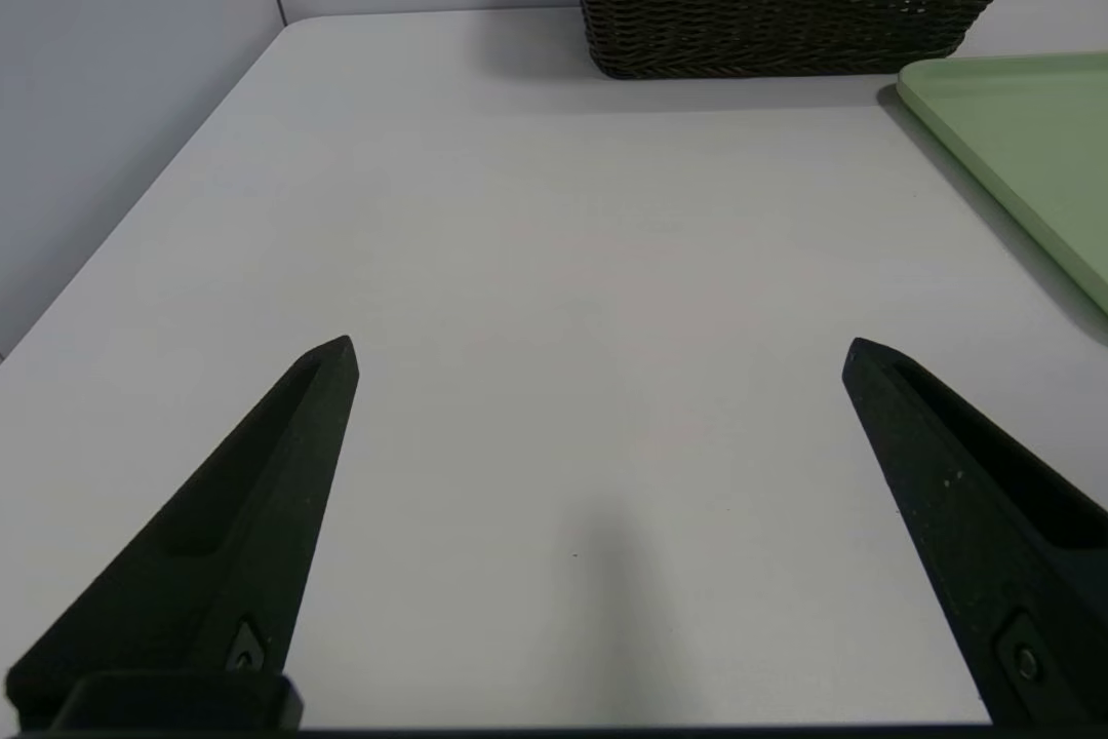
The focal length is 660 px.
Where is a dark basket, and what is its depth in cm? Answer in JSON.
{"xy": [654, 37], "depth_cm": 41.4}
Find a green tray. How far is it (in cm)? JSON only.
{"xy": [1072, 129], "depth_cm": 36.4}
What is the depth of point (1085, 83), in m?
0.401
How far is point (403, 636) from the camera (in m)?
0.180
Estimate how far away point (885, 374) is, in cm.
10.8
